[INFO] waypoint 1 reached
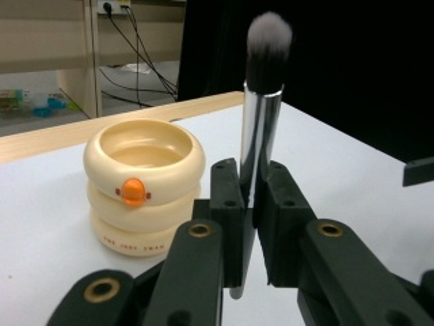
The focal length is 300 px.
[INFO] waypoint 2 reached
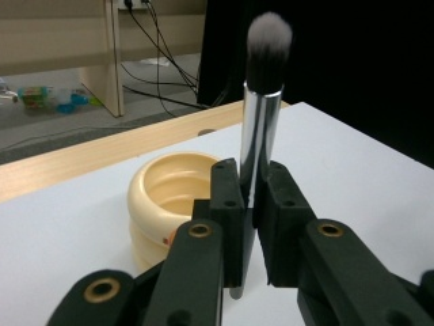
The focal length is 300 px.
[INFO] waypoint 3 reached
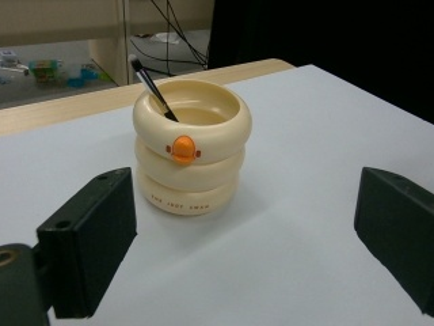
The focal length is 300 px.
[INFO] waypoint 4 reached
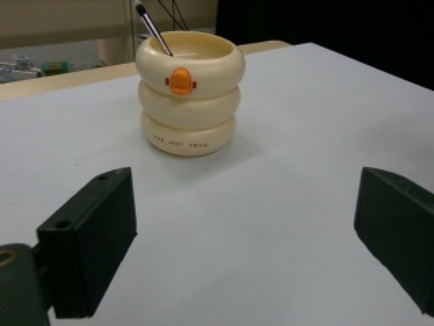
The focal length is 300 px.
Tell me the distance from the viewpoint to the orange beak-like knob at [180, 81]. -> 23.9cm
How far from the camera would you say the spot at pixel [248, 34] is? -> 144.0cm
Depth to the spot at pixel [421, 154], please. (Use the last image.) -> 34.9cm
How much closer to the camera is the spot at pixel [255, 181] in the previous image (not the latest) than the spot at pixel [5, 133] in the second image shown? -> 117.5cm
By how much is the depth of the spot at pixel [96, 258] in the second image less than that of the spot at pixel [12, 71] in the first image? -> 106.9cm
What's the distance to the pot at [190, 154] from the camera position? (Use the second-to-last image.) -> 21.9cm
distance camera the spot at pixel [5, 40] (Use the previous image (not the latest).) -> 127.8cm
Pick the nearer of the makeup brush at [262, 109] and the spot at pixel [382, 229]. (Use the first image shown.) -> the makeup brush at [262, 109]
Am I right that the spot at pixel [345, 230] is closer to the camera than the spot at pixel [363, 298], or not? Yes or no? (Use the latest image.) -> no
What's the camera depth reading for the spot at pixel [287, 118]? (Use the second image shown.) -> 57.2cm
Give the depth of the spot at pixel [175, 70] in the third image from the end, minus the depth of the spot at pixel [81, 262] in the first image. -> 221.3cm
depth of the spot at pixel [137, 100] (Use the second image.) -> 198.0cm
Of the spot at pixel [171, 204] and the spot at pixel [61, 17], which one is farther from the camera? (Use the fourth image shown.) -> the spot at pixel [61, 17]
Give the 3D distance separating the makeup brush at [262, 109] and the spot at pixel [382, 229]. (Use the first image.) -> 36.0cm
